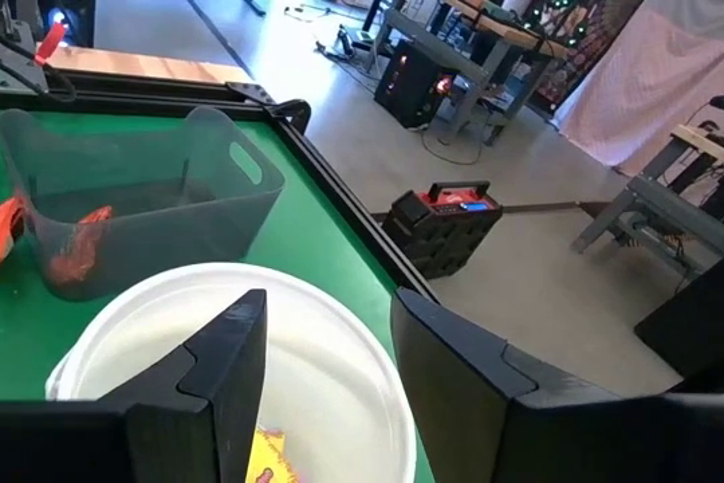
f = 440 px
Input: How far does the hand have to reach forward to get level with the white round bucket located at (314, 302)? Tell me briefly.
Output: Looks like 11.5cm.
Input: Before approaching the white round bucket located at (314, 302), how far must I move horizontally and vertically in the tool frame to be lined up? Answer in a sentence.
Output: Move 0.3cm left and 6.1cm down.
